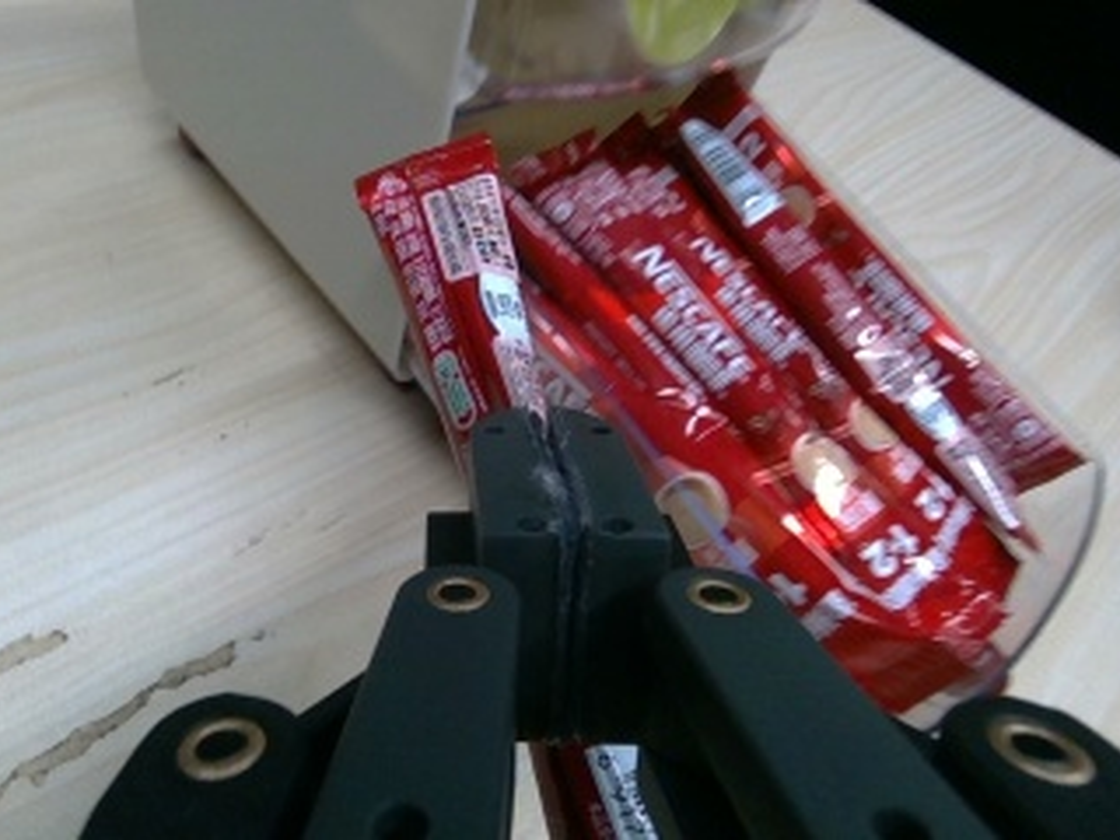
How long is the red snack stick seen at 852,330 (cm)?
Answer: 14.3 centimeters
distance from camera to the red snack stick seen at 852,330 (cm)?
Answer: 19.6 centimeters
